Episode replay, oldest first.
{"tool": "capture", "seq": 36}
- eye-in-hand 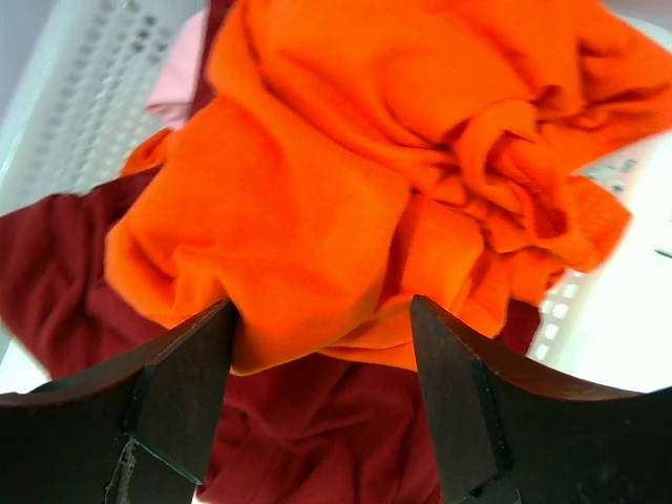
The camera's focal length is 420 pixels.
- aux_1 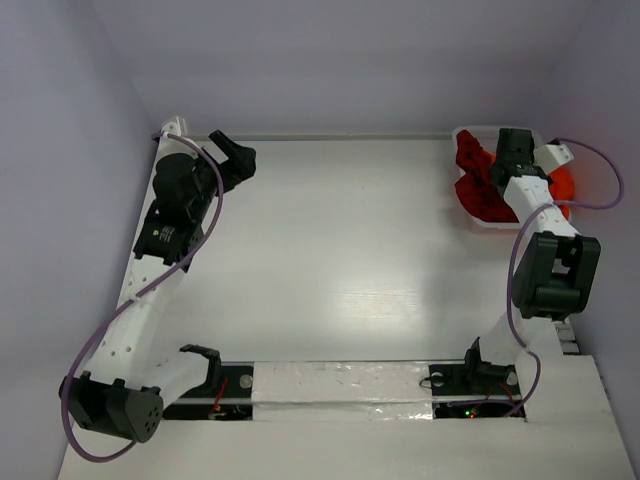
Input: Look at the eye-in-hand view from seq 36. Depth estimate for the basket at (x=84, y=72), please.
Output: 27.4 cm
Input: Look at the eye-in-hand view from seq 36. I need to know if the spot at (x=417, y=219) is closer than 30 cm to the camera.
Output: yep
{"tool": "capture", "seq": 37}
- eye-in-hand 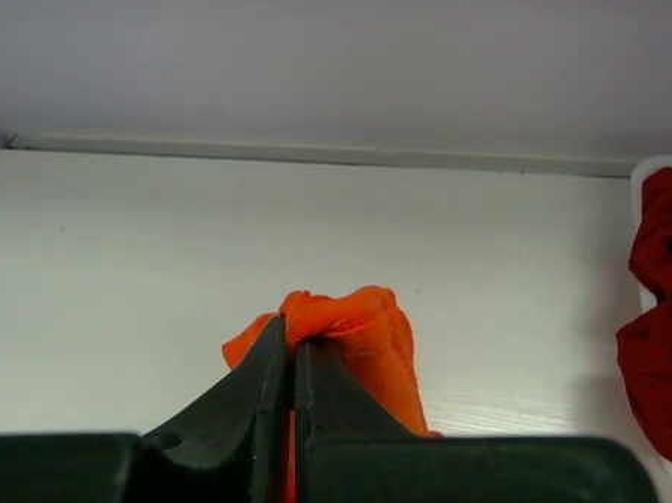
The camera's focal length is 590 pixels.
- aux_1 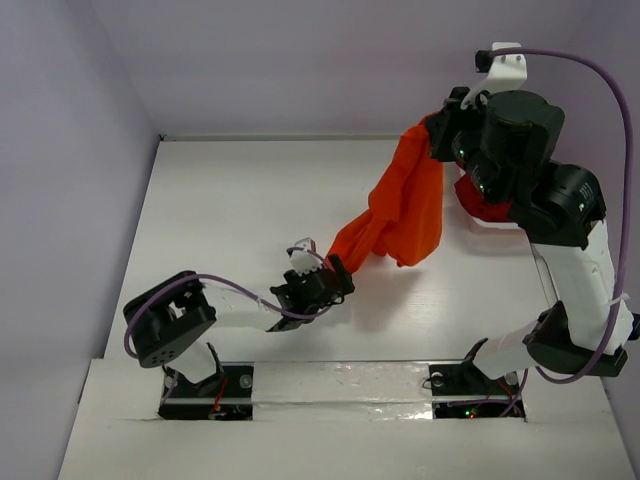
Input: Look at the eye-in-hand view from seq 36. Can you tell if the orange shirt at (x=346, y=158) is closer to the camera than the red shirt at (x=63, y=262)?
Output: yep
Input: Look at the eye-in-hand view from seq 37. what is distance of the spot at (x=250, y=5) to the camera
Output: 66.7 cm
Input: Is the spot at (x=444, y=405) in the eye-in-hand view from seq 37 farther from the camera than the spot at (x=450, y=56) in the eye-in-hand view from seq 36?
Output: yep
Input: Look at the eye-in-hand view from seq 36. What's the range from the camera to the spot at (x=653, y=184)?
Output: 17.0 cm
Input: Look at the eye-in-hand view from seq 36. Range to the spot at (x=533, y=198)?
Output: 16.0 cm
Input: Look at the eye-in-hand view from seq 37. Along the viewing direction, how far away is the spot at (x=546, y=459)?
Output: 3.3 cm
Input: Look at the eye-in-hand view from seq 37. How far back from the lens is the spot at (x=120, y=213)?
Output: 82.8 cm
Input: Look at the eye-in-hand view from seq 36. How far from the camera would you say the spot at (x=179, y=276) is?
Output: 16.0 cm
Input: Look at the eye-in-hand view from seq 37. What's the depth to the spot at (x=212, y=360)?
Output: 69.3 cm
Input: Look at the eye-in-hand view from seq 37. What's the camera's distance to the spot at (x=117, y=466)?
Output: 3.2 cm
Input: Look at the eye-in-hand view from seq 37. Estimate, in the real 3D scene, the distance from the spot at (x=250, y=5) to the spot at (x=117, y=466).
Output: 70.5 cm
